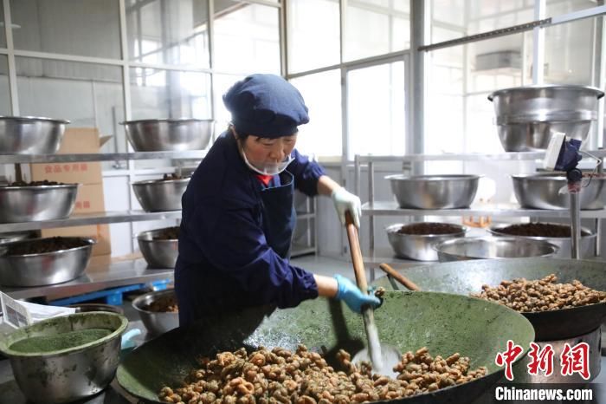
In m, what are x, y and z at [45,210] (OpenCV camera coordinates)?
(-1.60, 0.05, 2.97)

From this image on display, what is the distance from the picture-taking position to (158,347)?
1.23 m

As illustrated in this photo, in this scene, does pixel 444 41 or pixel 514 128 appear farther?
pixel 444 41

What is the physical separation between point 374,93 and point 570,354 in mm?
4932

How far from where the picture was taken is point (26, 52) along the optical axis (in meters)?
4.91

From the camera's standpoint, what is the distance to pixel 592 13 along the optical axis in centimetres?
376

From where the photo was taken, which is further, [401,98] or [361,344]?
[401,98]

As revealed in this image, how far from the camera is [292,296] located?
1.34m

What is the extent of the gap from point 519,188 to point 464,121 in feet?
11.5

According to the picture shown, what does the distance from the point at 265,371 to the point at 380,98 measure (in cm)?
510

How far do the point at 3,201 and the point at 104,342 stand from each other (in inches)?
85.2

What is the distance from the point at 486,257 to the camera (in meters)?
2.54

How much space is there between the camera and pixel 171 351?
1.26 meters

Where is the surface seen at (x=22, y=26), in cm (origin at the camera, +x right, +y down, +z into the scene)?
(-289, -181, 492)

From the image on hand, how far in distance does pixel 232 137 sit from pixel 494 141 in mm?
5548

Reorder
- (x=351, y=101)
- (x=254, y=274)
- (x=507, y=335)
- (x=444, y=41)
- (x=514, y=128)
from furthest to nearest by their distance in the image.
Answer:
(x=351, y=101) > (x=444, y=41) > (x=514, y=128) > (x=254, y=274) > (x=507, y=335)

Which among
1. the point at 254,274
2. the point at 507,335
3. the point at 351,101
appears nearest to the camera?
the point at 507,335

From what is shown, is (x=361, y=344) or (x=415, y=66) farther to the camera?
(x=415, y=66)

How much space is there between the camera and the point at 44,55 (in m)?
5.02

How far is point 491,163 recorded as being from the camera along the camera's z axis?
21.5 feet

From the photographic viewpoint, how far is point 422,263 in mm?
3283

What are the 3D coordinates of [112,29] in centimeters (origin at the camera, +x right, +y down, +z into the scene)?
(-219, -199, 550)

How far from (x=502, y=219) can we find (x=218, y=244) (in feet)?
17.7
